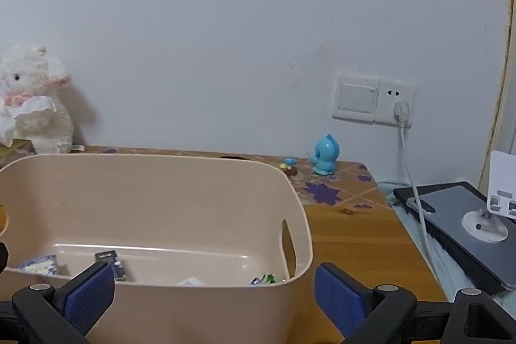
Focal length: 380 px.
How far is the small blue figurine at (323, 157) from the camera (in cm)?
68.6
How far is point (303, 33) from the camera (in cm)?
64.2
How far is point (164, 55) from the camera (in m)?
0.67
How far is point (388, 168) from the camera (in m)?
0.74
